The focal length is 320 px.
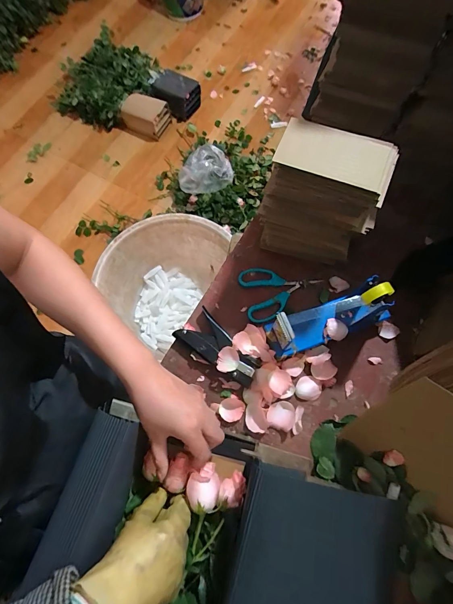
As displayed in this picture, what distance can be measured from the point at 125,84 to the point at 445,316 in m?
1.95

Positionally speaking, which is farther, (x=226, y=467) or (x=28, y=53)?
(x=28, y=53)

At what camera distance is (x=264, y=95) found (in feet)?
6.03

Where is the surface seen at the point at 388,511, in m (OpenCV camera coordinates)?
(0.217, 0.280, 0.426)

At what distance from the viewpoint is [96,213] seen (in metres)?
1.68

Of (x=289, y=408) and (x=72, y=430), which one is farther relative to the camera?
(x=289, y=408)

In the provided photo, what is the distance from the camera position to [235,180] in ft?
5.26

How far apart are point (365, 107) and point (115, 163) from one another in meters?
1.55

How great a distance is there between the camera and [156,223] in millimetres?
1222

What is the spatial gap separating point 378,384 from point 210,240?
0.88 m

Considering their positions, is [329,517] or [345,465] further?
[345,465]

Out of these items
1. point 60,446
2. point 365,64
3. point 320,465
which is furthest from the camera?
point 365,64

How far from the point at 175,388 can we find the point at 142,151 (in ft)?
5.68

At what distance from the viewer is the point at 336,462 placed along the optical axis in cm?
48.4

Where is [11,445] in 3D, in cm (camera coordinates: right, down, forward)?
(-18.0, 12.0, 26.7)

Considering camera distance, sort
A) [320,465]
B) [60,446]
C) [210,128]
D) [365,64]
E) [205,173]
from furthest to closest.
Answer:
[210,128] → [205,173] → [365,64] → [320,465] → [60,446]

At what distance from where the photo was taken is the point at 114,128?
5.911 feet

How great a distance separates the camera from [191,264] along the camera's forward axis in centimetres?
147.3

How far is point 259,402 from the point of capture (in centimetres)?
51.1

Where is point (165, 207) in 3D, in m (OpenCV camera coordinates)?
(-0.323, -0.503, 1.693)

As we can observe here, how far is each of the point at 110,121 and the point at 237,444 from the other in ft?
6.31

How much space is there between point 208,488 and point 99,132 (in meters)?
1.99

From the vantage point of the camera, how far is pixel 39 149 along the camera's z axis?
185.8 centimetres
